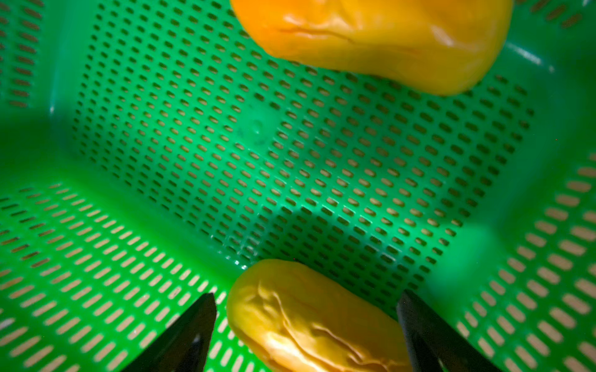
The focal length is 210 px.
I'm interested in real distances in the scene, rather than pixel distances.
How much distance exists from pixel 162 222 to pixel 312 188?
0.120 m

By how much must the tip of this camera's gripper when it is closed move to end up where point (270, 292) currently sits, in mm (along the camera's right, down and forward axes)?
(-18, 6, 22)

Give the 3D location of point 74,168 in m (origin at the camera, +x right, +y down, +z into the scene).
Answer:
(-0.182, -0.012, 0.166)

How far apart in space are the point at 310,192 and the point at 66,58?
0.200 m

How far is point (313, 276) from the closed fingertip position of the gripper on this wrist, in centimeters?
3.6

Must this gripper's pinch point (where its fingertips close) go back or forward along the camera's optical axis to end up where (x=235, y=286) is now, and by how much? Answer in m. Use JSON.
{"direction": "forward", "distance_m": 0.030}

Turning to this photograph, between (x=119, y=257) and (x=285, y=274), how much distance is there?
12.2 cm

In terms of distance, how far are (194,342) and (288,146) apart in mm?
103

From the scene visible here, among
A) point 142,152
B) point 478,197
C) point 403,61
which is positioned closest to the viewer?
point 403,61

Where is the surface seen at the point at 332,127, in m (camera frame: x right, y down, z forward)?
(0.019, -0.033, 0.129)

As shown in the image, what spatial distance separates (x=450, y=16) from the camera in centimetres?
8.1

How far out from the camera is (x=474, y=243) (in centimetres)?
12.5

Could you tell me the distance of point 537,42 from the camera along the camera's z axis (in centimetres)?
10.4

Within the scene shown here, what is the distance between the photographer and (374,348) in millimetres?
107

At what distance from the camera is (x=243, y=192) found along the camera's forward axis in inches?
5.72

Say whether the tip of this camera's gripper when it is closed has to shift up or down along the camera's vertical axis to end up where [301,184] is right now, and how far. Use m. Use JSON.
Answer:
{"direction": "up", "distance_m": 0.050}

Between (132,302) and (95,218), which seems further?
(95,218)

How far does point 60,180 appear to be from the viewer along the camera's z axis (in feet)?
0.536

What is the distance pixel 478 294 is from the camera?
0.404ft

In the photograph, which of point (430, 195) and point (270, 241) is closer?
point (430, 195)

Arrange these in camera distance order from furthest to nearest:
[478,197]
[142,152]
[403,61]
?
[142,152]
[478,197]
[403,61]

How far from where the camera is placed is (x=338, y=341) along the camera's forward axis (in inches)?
4.16

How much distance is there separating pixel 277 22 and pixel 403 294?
12.5 cm

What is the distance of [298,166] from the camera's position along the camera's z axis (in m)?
0.136

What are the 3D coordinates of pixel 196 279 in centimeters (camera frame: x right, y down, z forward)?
(-7.8, 6.6, 15.5)

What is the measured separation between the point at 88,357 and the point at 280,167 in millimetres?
141

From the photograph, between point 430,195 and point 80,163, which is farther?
point 80,163
